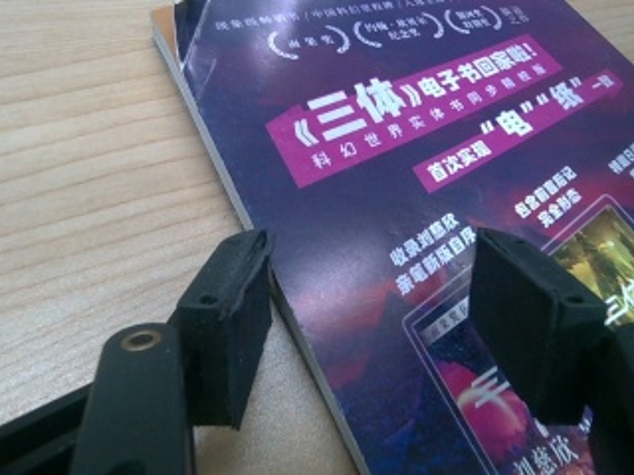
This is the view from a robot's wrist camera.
Q1. Give a pixel on the book, and its distance along the optical axis in metres.
A1. <422, 127>, 0.141 m

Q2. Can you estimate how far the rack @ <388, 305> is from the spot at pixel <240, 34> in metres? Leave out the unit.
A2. can't see any rack

Q3. Camera-to-spot at pixel <64, 143> range in metres? Leave out the unit.
A3. 0.125

